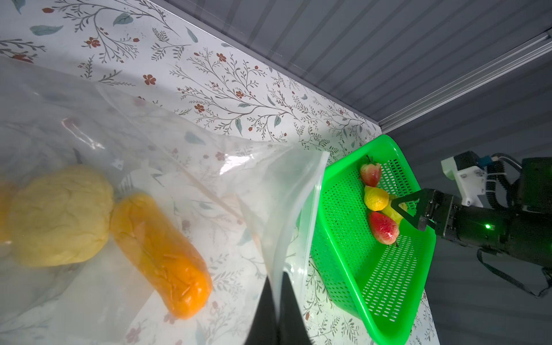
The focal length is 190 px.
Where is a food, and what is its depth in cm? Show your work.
Location: (164, 255)
Edges: (120, 201), (203, 306)
Size in pixels = √((203 - 120)² + (306 - 201)²) = 134 px
Physical size ≈ 11.8 cm
Depth = focal length · physical size / size in pixels = 190 · 11.8 / 134 = 16.7 cm
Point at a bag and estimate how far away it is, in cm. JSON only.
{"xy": [177, 158], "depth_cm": 25.9}
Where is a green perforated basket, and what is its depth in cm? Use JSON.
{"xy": [374, 276], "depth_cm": 40.5}
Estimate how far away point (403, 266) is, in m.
0.414
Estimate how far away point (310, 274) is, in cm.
34.1
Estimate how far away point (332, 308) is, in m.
0.345
